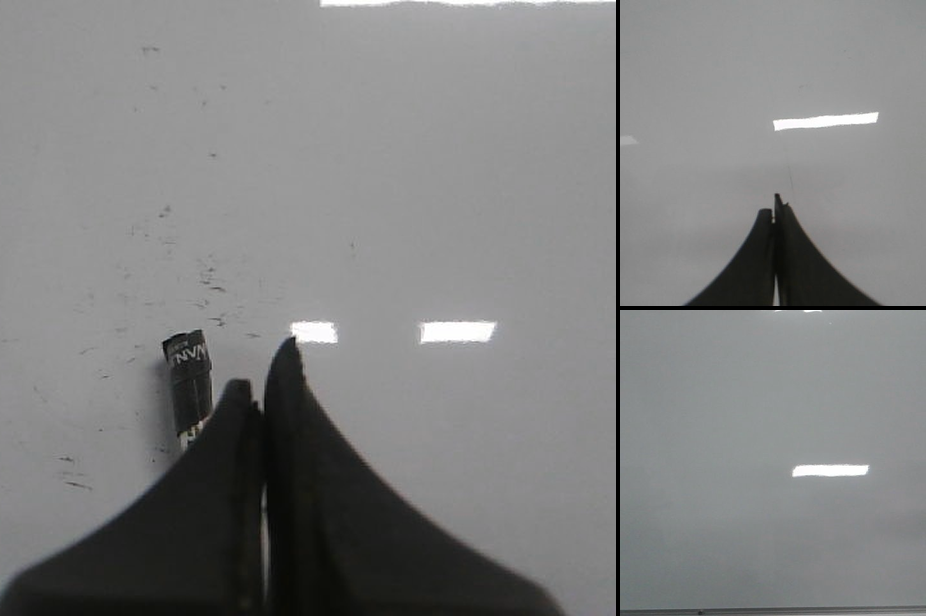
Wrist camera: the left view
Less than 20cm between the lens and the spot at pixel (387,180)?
no
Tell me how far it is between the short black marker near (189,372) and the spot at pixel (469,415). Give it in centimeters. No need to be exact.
That's roughly 15cm.
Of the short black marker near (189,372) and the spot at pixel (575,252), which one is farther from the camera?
The spot at pixel (575,252), by depth.
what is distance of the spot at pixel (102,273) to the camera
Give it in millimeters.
It's about 331mm away.
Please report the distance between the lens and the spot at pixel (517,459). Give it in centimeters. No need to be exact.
Approximately 34cm.
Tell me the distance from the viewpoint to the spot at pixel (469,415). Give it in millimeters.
Its depth is about 339mm.
